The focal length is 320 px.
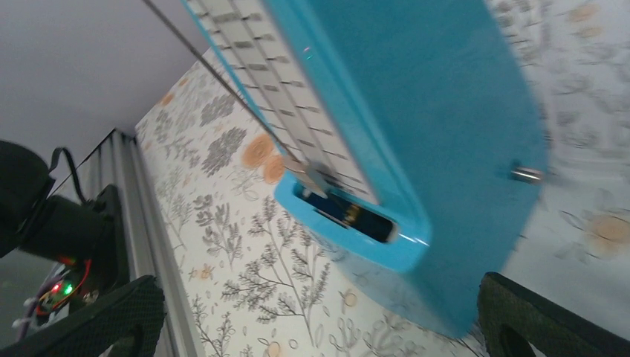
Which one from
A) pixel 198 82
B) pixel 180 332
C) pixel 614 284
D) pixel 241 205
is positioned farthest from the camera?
pixel 198 82

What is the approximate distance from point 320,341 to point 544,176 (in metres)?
0.142

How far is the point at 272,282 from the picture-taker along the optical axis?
21.0cm

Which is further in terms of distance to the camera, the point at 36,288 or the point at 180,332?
the point at 36,288

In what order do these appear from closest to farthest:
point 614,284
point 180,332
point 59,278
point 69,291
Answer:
point 614,284 → point 180,332 → point 69,291 → point 59,278

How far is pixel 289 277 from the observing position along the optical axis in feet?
0.675

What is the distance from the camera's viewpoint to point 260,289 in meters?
0.213

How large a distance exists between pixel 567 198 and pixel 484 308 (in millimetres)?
89

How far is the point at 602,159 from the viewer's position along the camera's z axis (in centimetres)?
14.5

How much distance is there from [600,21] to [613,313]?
16.3 centimetres

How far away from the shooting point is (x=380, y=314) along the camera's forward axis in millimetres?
162

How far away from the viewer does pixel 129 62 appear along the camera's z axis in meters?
0.557

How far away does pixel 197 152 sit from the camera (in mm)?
370

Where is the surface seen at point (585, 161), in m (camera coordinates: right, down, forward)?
(0.126, -0.009, 0.148)

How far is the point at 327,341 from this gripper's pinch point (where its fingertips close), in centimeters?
9.1

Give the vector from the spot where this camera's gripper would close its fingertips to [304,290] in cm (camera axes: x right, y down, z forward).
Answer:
(-0.9, 3.2, 9.9)

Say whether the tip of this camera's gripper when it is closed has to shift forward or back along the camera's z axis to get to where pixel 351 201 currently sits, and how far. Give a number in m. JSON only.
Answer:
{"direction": "forward", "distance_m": 0.024}

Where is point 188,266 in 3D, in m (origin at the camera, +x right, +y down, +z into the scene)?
(-0.108, 0.072, 0.267)

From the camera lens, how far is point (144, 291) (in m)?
0.087

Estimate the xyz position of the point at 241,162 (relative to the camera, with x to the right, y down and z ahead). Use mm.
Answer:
(-72, -18, 307)

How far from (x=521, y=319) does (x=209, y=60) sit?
55.6 centimetres

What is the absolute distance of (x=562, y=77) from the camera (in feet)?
0.577

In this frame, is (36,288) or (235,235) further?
(36,288)

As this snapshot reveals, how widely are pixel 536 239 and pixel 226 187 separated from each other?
243 mm

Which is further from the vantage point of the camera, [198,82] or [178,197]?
[198,82]

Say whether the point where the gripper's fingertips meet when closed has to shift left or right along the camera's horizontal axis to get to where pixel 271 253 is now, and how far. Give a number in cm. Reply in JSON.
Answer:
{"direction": "left", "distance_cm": 3.3}

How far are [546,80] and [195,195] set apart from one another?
29.9 cm
